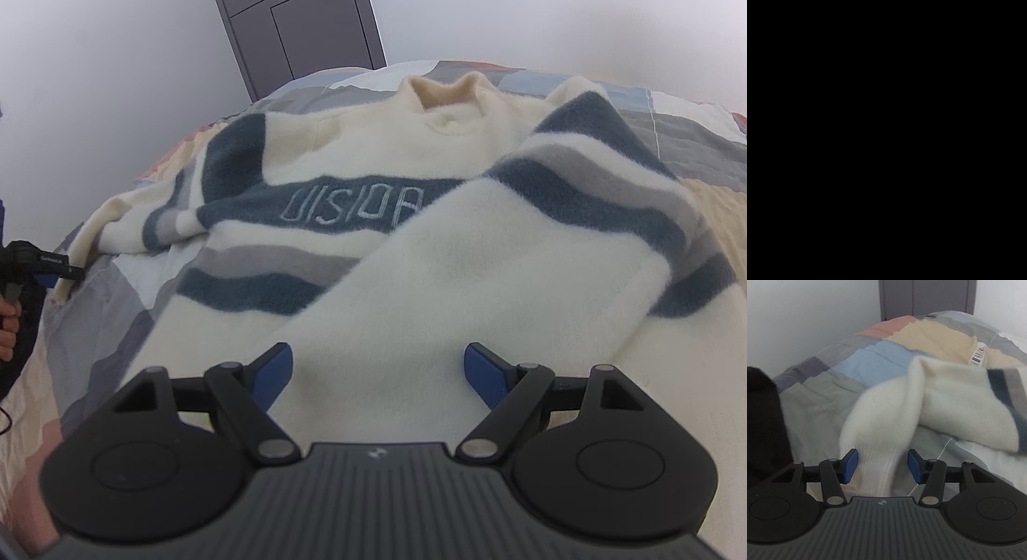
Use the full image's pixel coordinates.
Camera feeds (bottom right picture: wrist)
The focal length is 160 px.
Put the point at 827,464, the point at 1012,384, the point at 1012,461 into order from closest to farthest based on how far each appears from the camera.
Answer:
the point at 827,464
the point at 1012,461
the point at 1012,384

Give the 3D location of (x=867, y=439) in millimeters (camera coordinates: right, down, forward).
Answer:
(-19, 20, 160)

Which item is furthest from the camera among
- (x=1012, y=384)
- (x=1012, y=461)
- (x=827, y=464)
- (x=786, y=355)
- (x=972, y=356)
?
(x=786, y=355)

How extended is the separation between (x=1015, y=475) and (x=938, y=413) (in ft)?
0.47

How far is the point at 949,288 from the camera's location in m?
0.87

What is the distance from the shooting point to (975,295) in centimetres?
78.2

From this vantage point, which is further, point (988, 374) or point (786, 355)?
point (786, 355)

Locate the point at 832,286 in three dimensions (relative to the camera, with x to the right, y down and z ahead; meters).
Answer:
(-0.437, -1.093, 0.919)

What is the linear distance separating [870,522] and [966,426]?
17.2cm

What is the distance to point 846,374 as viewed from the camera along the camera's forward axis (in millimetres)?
282

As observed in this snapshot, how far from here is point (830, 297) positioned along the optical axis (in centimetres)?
98.0

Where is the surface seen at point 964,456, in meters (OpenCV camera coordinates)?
(0.096, 0.045, 0.181)

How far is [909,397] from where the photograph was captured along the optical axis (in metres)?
0.17

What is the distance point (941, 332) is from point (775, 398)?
46.3 cm

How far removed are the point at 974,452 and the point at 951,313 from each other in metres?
0.72

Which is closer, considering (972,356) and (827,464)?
(827,464)

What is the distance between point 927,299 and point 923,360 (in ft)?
4.27

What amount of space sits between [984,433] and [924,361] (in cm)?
13.0

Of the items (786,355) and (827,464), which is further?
(786,355)

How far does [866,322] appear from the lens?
1394mm

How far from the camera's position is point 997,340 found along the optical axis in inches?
16.47

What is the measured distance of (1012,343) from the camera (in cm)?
42.8

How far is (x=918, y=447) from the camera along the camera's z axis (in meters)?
0.19
